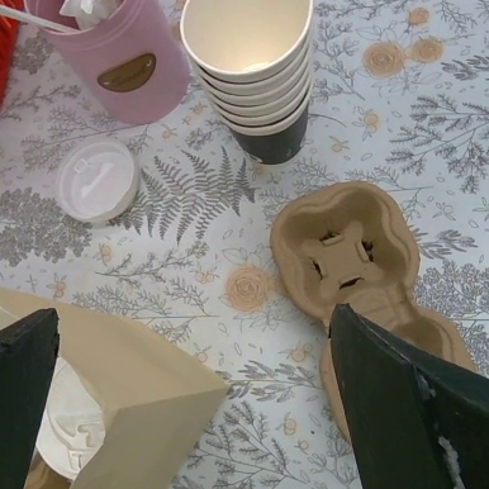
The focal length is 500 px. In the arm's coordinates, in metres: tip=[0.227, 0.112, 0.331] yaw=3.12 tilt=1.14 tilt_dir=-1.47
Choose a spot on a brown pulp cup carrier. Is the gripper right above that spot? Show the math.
Brown pulp cup carrier: pixel (342, 240)
Where the gripper would land: (288, 365)
Gap right in the image: about 0.053 m
Gap up in the image: about 0.105 m
Image right, in the arm's axes = (cos(yaw), sin(yaw)) = (cos(3.12), sin(3.12)) = (-1.000, 0.022)
Image up, in the arm's axes = (-sin(yaw), cos(yaw)) = (-0.022, -1.000)
Move = gap right * image right + gap up * image up = 0.053 * (-1.000, 0.022) + 0.105 * (-0.022, -1.000) = (-0.055, -0.104) m
New position = tip + move = (0.227, 0.112) + (-0.055, -0.104) = (0.172, 0.008) m
Length of the move = sqrt((-0.055)^2 + (-0.104)^2) = 0.118 m
Lined up (within 0.02 m)? 0.118 >= 0.02, so no
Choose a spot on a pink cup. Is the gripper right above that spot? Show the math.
Pink cup: pixel (128, 58)
Where the gripper would land: (288, 365)
Gap right in the image: about -0.120 m
Gap up in the image: about 0.260 m
Image right, in the arm's axes = (cos(yaw), sin(yaw)) = (cos(3.12), sin(3.12)) = (-1.000, 0.022)
Image up, in the arm's axes = (-sin(yaw), cos(yaw)) = (-0.022, -1.000)
Move = gap right * image right + gap up * image up = -0.120 * (-1.000, 0.022) + 0.260 * (-0.022, -1.000) = (0.114, -0.263) m
New position = tip + move = (0.227, 0.112) + (0.114, -0.263) = (0.341, -0.151) m
Length of the move = sqrt(0.114^2 + (-0.263)^2) = 0.287 m
Lined up (within 0.02 m)? 0.287 >= 0.02, so no
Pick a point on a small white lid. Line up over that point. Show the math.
Small white lid: pixel (98, 188)
Where the gripper would land: (288, 365)
Gap right in the image: about -0.190 m
Gap up in the image: about 0.183 m
Image right, in the arm's axes = (cos(yaw), sin(yaw)) = (cos(3.12), sin(3.12)) = (-1.000, 0.022)
Image up, in the arm's axes = (-sin(yaw), cos(yaw)) = (-0.022, -1.000)
Move = gap right * image right + gap up * image up = -0.190 * (-1.000, 0.022) + 0.183 * (-0.022, -1.000) = (0.186, -0.187) m
New position = tip + move = (0.227, 0.112) + (0.186, -0.187) = (0.413, -0.075) m
Length of the move = sqrt(0.186^2 + (-0.187)^2) = 0.264 m
Already lined up (within 0.02 m)? 0.264 >= 0.02, so no
